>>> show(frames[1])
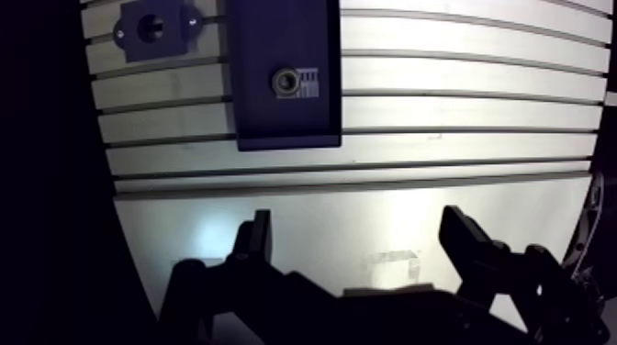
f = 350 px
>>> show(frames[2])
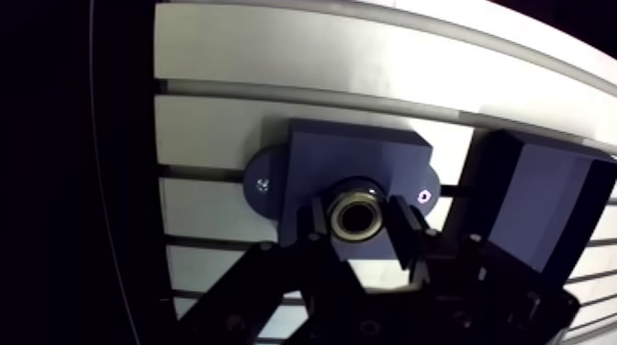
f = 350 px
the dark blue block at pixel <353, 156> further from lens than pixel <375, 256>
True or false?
False.

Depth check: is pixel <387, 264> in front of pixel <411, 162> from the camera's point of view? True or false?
False.

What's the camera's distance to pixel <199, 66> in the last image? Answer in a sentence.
Pixel <199, 66> in the last image has a depth from the camera of 17.2 cm.

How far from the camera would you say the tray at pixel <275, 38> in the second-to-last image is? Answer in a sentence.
The z-distance from the camera to the tray at pixel <275, 38> in the second-to-last image is 38.7 cm.

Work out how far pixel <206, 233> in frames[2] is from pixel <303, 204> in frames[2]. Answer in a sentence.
Measured point to point, pixel <206, 233> in frames[2] and pixel <303, 204> in frames[2] are 7.3 cm apart.

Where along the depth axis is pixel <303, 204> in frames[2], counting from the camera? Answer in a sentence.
From where the picture was taken, pixel <303, 204> in frames[2] is about 18.3 cm away.

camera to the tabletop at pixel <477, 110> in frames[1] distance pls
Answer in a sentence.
The tabletop at pixel <477, 110> in frames[1] appears at a camera distance of 43.0 cm.

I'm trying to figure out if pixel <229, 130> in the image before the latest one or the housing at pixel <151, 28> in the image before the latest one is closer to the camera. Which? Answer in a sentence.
In the comparison between pixel <229, 130> in the image before the latest one and the housing at pixel <151, 28> in the image before the latest one, the closer to the camera is the housing at pixel <151, 28> in the image before the latest one.

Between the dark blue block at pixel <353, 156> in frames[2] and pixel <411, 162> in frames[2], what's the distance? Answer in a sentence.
Measured in 3D, the distance from the dark blue block at pixel <353, 156> in frames[2] to pixel <411, 162> in frames[2] is 3.2 cm.

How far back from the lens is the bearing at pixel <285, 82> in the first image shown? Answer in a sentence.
The depth of the bearing at pixel <285, 82> in the first image shown is 40.8 cm.

